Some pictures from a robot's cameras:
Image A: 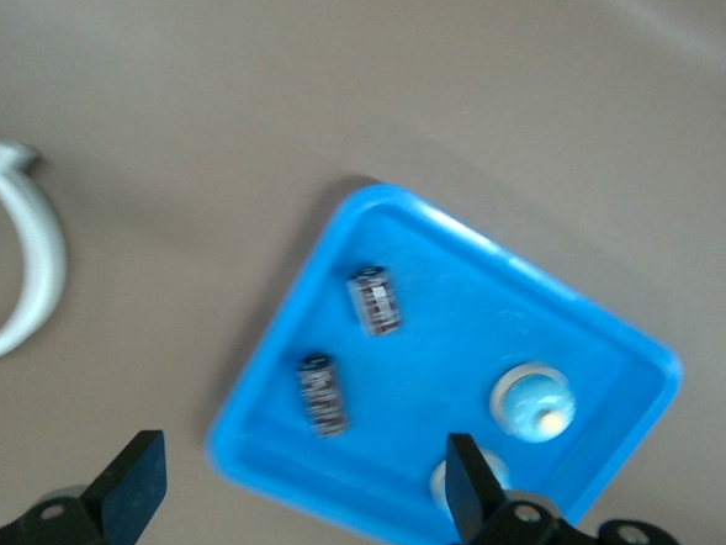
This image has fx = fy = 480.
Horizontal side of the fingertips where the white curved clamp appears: left
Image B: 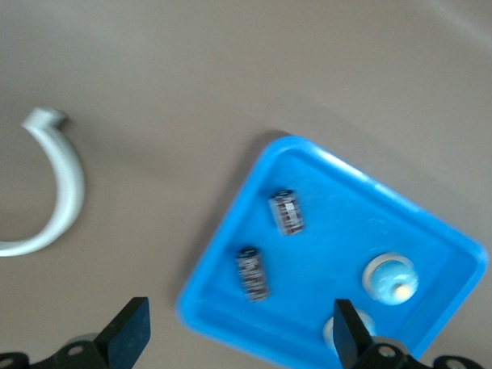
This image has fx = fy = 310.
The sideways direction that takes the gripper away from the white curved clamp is right.
